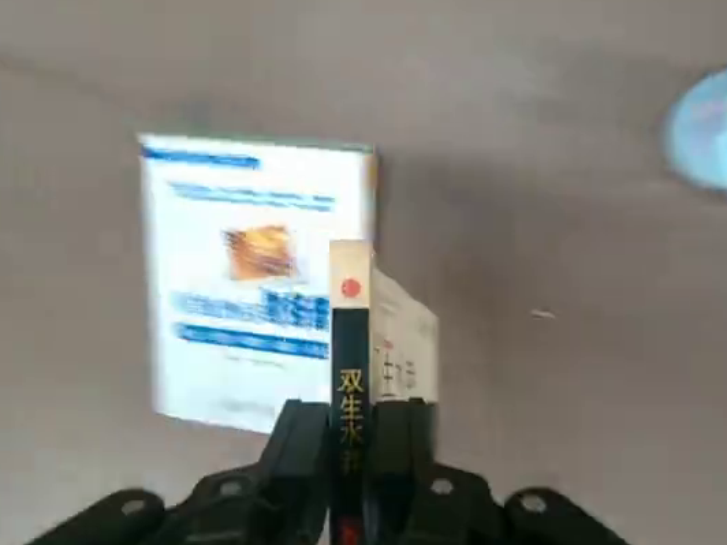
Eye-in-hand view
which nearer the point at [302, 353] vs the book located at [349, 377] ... the book located at [349, 377]
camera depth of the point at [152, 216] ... 42.1 cm
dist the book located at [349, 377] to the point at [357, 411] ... 0.9 cm
